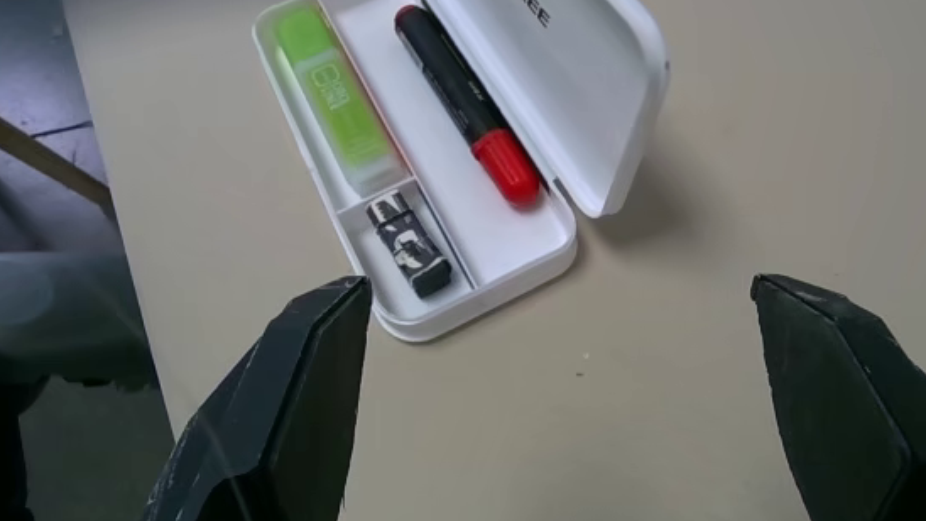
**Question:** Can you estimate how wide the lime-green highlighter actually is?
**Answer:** 25mm.

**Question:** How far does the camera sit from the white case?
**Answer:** 265mm.

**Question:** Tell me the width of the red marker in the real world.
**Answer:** 18mm.

